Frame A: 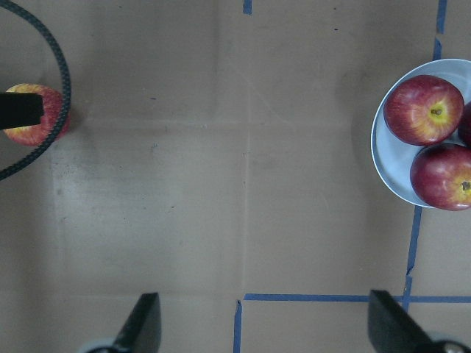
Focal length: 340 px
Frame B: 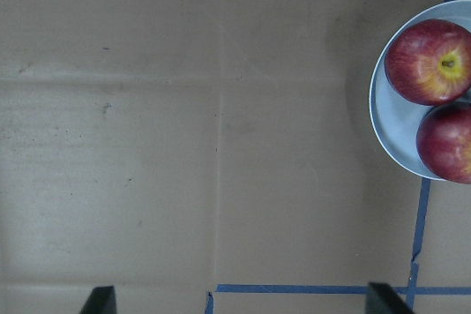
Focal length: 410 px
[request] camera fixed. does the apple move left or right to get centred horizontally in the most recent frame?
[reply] left
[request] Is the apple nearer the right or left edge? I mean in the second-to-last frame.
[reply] right
